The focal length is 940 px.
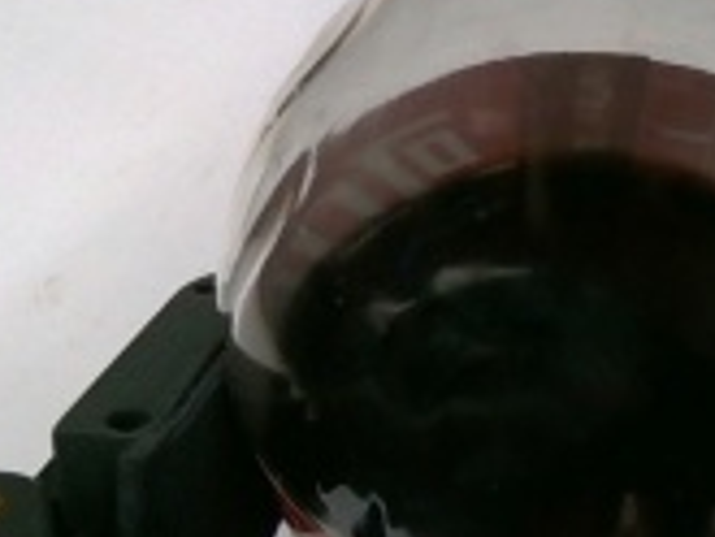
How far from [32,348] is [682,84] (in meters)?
0.245

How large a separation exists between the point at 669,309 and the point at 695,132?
0.041 feet

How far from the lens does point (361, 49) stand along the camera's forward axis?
0.072 meters

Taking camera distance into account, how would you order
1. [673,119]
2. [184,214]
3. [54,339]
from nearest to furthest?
[673,119] < [54,339] < [184,214]

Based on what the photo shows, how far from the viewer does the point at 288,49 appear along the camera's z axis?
0.343m

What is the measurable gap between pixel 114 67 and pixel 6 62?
1.47 inches

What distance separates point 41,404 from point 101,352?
0.067 feet

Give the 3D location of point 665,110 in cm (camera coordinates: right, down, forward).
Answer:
(2.1, -1.1, 6.1)

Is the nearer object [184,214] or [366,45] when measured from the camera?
[366,45]

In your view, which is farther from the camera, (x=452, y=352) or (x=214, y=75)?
(x=214, y=75)

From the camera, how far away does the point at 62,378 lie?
270 mm

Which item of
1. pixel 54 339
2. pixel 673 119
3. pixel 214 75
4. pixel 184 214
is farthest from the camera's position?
pixel 214 75

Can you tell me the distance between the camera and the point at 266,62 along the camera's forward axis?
1.114 feet

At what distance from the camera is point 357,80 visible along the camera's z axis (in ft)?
0.239

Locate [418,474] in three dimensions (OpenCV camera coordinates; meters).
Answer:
(0.005, 0.016, 0.071)

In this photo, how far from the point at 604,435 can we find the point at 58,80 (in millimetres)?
311

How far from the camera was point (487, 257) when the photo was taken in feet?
0.221

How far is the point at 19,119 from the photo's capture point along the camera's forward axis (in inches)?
13.12

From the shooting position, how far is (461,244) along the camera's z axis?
6.8 centimetres

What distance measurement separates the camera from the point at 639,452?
2.56 inches

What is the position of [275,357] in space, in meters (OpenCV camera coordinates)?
(-0.006, 0.007, 0.080)

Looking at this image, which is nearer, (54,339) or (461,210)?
(461,210)
